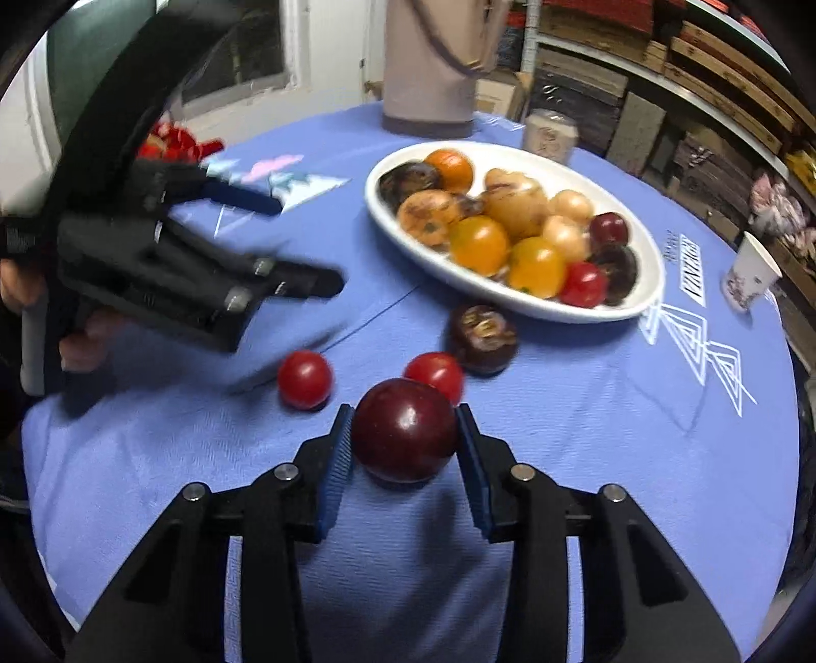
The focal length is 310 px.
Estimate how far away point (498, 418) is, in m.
0.15
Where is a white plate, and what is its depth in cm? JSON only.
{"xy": [554, 176], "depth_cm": 28.6}
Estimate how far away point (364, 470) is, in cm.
13.2
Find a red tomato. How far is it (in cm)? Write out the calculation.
Position in the image: (437, 369)
Opposite edges: (414, 358), (463, 386)
Span in pixels = √((463 - 414)² + (386 - 358)²) = 56 px
True span ≈ 2.5 cm
Depth = focal length · true span / span in pixels = 310 · 2.5 / 56 = 13.8 cm
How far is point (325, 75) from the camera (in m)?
1.02
